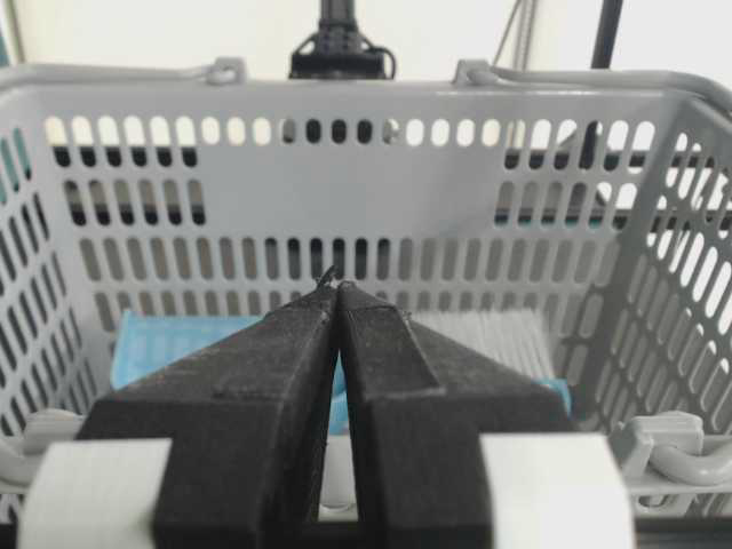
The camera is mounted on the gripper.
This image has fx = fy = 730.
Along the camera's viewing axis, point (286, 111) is 18.3 inches out.
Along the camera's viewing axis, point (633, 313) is 20.3 inches out.
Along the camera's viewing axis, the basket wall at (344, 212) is 20.2 inches out.
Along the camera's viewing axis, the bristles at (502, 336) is 19.6 inches out.
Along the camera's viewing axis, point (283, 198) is 19.9 inches out.
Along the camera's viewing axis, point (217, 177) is 19.6 inches out.
